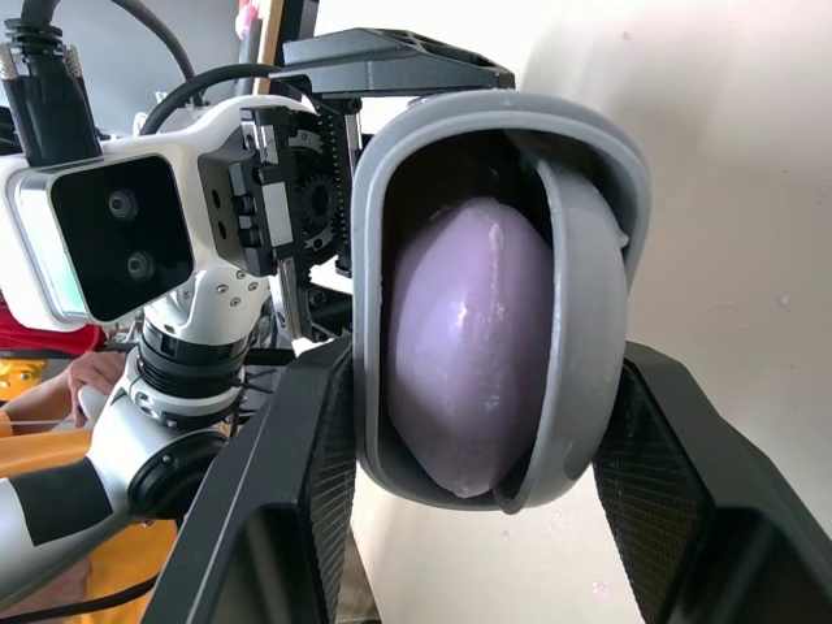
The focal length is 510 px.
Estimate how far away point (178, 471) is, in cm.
27.0
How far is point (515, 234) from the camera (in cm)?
6.3
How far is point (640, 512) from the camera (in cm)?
6.7
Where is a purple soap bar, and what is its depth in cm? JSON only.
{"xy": [472, 286], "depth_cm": 6.2}
